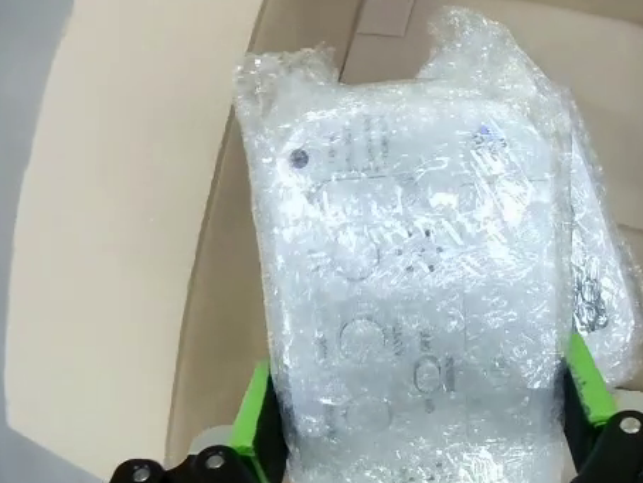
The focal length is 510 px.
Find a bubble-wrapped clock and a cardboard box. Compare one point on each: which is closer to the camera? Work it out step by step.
Bubble-wrapped clock: at (407, 281), depth ~ 11.6 cm
Cardboard box: at (138, 152), depth ~ 23.8 cm
Compare the depths: 11.6 < 23.8
Answer: bubble-wrapped clock
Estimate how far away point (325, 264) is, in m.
0.116
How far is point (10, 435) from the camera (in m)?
1.655
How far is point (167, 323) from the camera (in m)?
0.238
